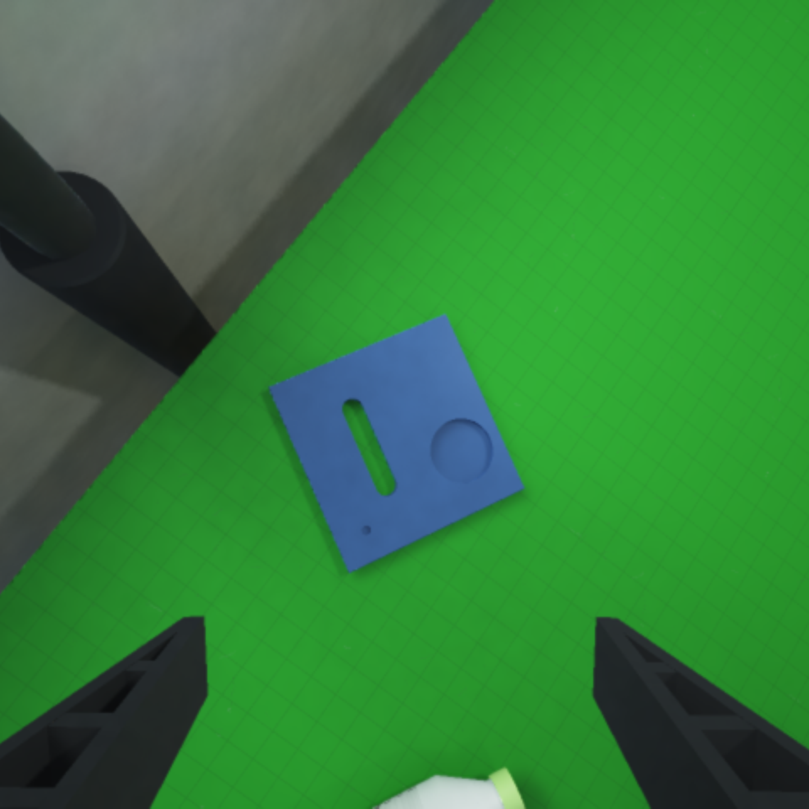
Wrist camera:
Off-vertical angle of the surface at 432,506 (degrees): 90
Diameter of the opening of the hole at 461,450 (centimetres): 5.1
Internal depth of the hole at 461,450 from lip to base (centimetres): 0.6
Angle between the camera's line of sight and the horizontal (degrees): 79
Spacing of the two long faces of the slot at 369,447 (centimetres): 1.7
